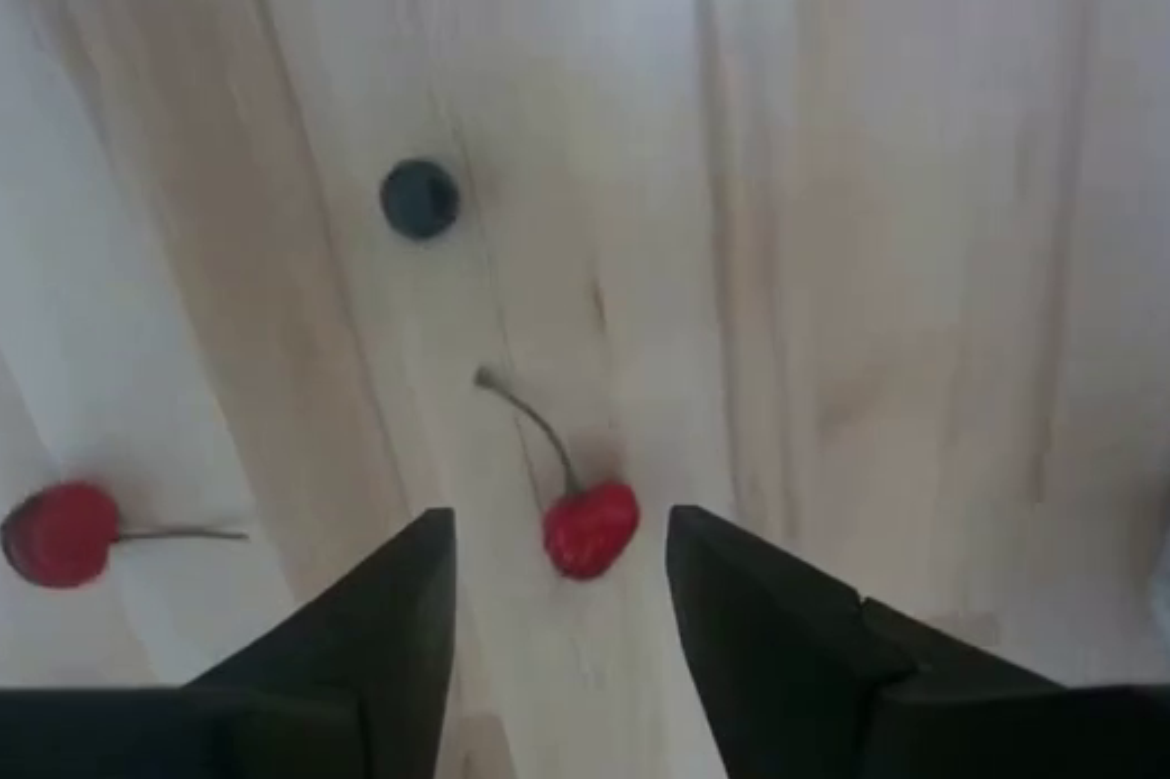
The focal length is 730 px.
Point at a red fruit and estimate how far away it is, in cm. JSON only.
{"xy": [59, 528], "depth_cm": 15.9}
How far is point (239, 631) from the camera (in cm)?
18.7
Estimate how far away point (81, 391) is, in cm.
16.2
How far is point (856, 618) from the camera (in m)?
0.070
